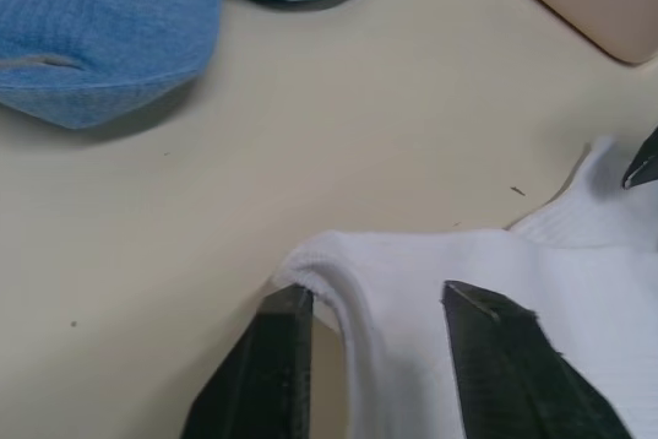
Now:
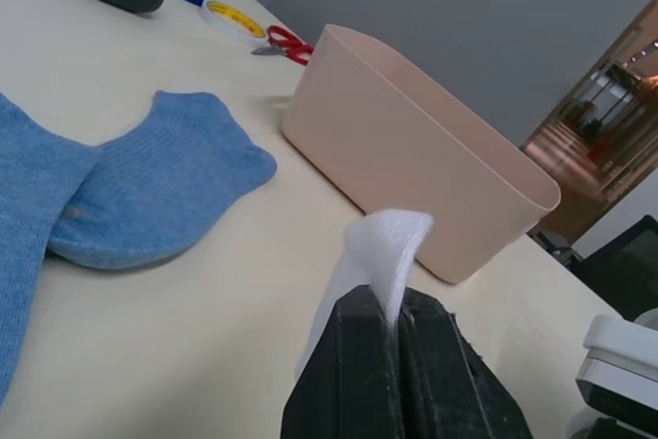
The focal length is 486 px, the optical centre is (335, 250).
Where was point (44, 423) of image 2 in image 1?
[240, 101]
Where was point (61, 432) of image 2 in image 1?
[254, 109]
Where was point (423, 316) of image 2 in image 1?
on the gripper
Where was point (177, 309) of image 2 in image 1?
[341, 43]
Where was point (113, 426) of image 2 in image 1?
[295, 112]
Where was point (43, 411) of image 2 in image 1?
[238, 93]
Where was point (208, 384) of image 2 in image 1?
[374, 100]
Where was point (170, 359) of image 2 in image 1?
[339, 77]
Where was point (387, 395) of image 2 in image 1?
on the gripper
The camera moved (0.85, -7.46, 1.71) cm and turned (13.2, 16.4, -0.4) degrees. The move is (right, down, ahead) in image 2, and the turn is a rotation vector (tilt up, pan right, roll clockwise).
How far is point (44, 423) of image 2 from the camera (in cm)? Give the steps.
In image 1: (240, 101)
Lens distortion: small
Without the rotation = (240, 101) rotated by (-13.2, -16.4, 0.4) degrees = (91, 208)
Shift in y = 208 - 423 = -215 px
Pixels from centre = 208 - 250 = -42 px
Depth = (focal length * move down - pixels from centre * move ahead) / shift = (486 * (-7.46) - (-42) * 1.71) / (-215) = (-3625.56 - (-71.82)) / (-215) = -3553.74 / (-215) = 16.5 cm
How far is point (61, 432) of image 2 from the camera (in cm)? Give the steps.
In image 1: (254, 109)
Lens distortion: small
Without the rotation = (254, 109) rotated by (-13.2, -16.4, 0.4) degrees = (106, 217)
Shift in y = 217 - 432 = -215 px
Pixels from centre = 217 - 250 = -33 px
Depth = (focal length * move down - pixels from centre * move ahead) / shift = (486 * (-7.46) - (-33) * 1.71) / (-215) = (-3625.56 - (-56.43)) / (-215) = -3569.13 / (-215) = 16.6 cm
